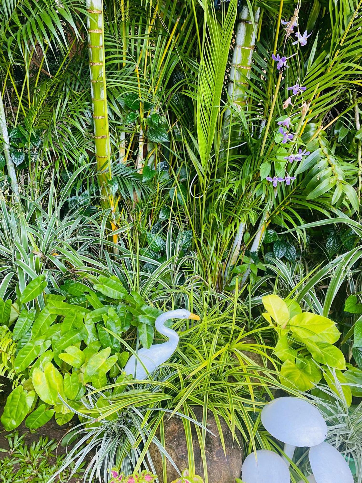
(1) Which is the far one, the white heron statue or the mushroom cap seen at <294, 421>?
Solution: The white heron statue.
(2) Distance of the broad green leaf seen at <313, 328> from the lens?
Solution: ~5.6 feet.
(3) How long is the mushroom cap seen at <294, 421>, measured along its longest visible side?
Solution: ~0.9 feet.
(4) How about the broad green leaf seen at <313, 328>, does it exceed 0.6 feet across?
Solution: Nope.
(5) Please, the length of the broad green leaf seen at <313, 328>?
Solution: ~0.8 feet.
